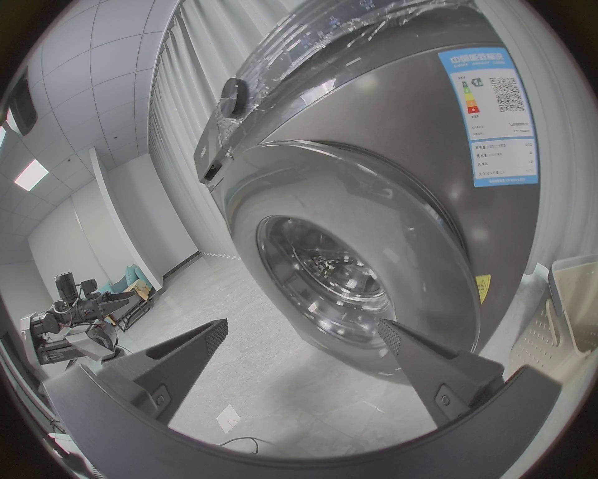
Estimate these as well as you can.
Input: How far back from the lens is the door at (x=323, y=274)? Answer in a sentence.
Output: It's 45.9 cm away.
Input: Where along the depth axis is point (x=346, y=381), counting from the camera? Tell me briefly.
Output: Looks like 44.6 cm.
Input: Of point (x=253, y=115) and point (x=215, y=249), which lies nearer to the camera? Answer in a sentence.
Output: Point (x=253, y=115) is nearer the lens.
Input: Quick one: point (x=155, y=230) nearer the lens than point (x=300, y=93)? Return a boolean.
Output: False
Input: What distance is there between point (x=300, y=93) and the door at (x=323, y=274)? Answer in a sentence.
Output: I'd say 41.9 cm.
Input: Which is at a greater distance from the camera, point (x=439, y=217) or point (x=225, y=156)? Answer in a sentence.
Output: The farther one is point (x=225, y=156).
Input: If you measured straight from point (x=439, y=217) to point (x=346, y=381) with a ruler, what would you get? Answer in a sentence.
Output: I get 61.8 cm.
